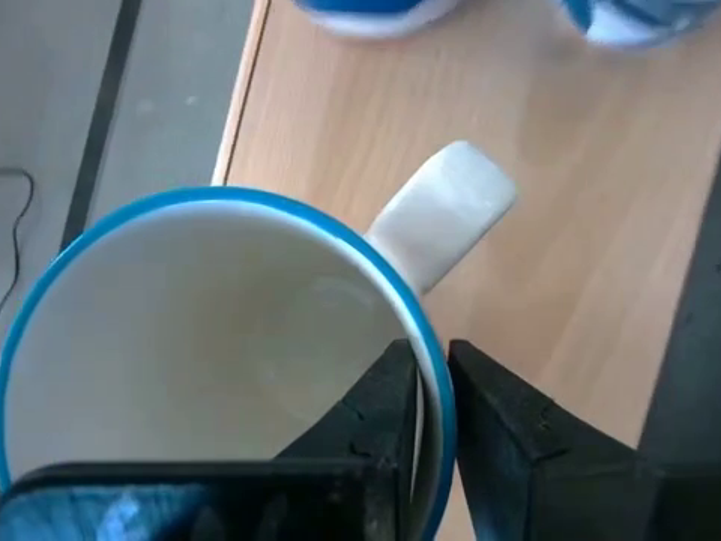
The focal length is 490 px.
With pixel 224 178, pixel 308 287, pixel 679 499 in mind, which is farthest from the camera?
pixel 224 178

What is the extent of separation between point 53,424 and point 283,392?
6.1 cm

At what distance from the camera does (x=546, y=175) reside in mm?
184

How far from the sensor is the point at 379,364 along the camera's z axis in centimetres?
9.0

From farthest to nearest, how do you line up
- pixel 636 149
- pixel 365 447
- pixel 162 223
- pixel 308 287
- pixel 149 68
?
1. pixel 149 68
2. pixel 636 149
3. pixel 308 287
4. pixel 162 223
5. pixel 365 447

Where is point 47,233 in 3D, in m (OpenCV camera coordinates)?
(-0.897, -0.106, 1.439)

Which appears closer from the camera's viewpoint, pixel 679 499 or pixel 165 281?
pixel 679 499

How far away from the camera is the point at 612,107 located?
177mm

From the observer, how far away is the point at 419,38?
0.202m

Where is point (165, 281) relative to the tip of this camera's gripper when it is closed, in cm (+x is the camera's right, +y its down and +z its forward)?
(-6.4, -1.7, 1.4)

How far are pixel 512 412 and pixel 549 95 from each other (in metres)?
0.154

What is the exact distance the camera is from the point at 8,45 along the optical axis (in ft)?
4.953

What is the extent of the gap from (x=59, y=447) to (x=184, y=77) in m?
1.369

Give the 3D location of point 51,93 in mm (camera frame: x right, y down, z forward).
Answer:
(-890, -511, 1450)

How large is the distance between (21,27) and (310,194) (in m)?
1.750

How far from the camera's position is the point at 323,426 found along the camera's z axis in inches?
2.61

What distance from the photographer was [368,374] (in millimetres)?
85

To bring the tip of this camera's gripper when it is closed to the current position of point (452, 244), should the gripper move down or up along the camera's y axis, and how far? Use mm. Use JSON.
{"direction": "up", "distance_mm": 26}

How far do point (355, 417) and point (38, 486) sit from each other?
0.040 meters

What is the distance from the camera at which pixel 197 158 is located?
128.4 cm

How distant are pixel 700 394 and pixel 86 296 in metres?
0.228

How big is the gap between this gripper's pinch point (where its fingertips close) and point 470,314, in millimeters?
87

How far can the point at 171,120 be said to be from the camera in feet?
4.308

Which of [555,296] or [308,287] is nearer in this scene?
[308,287]

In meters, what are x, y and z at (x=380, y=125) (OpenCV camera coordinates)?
(0.009, -0.062, 0.207)

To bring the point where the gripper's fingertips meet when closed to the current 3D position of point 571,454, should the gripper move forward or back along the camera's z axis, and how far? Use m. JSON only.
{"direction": "back", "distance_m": 0.052}

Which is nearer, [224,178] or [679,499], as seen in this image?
[679,499]
